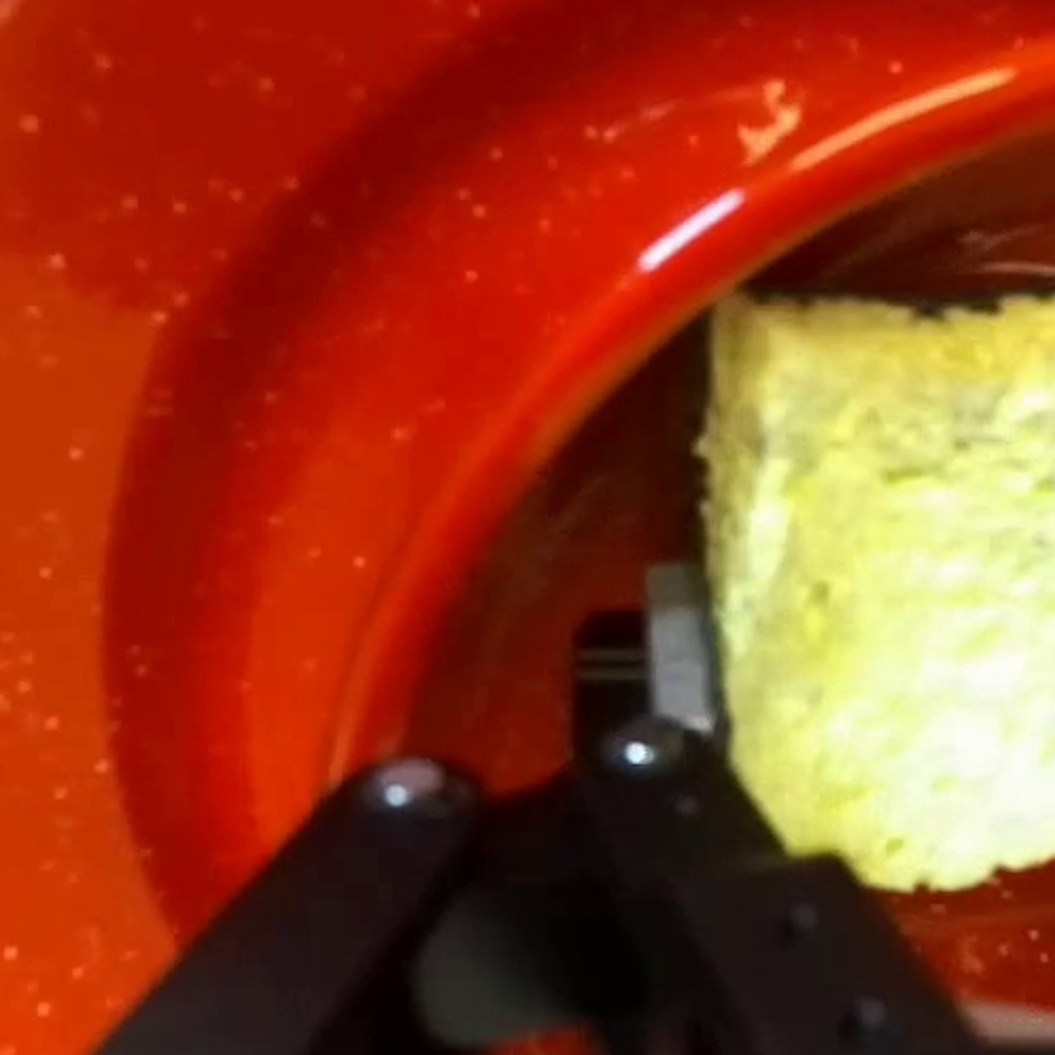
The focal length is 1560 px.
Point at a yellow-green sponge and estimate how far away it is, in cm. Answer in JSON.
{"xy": [956, 557], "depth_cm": 15.8}
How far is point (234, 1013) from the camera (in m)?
0.096
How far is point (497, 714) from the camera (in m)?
0.185
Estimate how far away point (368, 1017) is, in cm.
10.0
